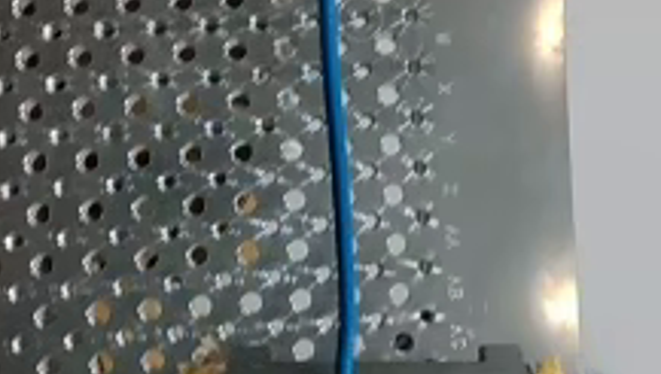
What's the depth to the surface at (312, 229)? Tell me briefly. Answer: The camera is 365 mm from the surface at (312, 229).
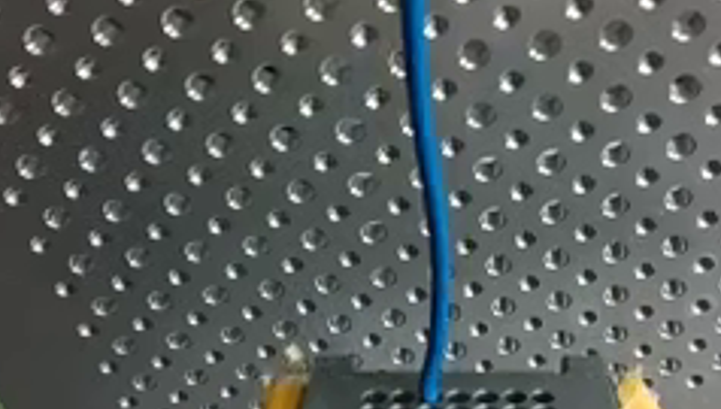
What's the depth to the surface at (689, 328)? Tell me briefly. Answer: The camera is 324 mm from the surface at (689, 328).
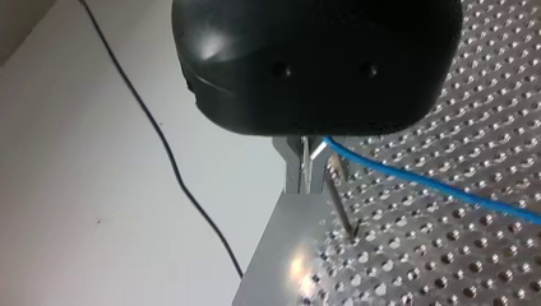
What's the depth to the post seen at (338, 204)? Tell me briefly. Answer: The camera is 289 mm from the post seen at (338, 204).
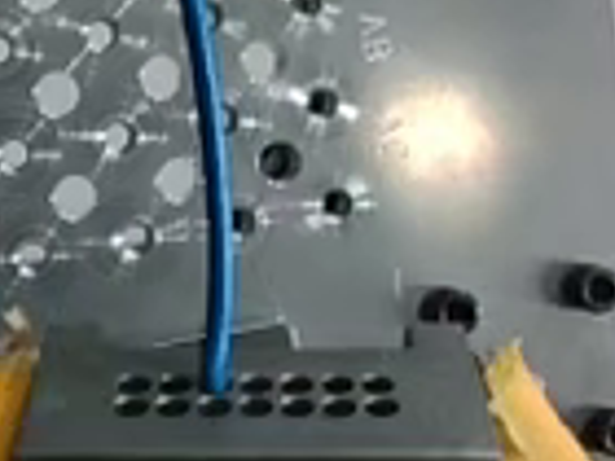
What's the depth to the surface at (366, 265)? Tell me briefly. Answer: The camera is 262 mm from the surface at (366, 265).
